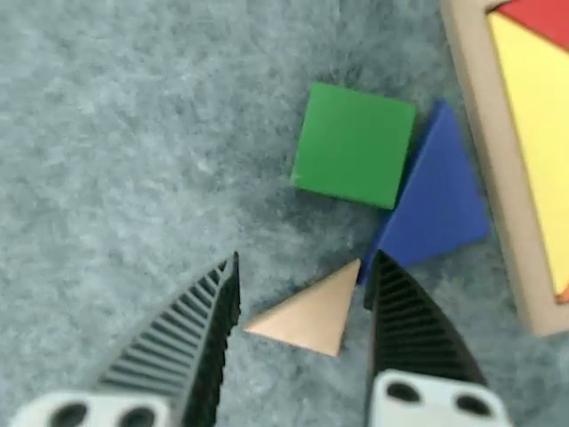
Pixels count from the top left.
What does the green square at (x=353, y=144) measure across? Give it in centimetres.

3.6 cm

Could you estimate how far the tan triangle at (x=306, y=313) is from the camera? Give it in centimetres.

13.9 cm

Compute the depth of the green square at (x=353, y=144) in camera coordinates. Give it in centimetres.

13.1 cm

